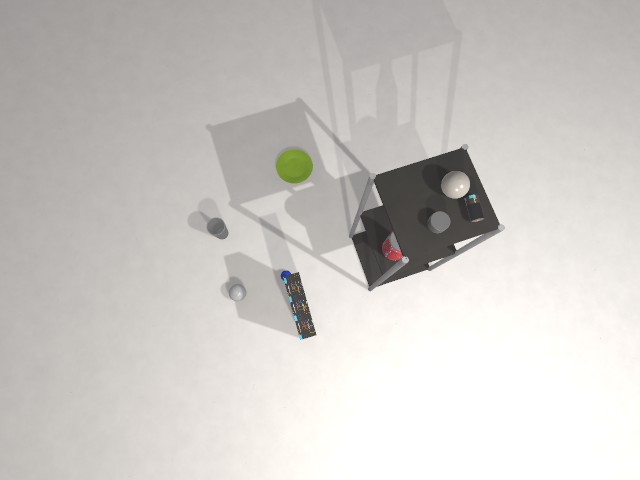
measured distance the plate seen at (294, 166) to the box seen at (299, 306): 67 cm
camera-to-point (284, 269) distance: 163 cm
the cup seen at (217, 227) depth beyond the box seen at (299, 306): 34 cm
closest to lens, the plate seen at (294, 166) or the cylinder seen at (438, 222): the cylinder
point (378, 249) distance from lens: 132 cm
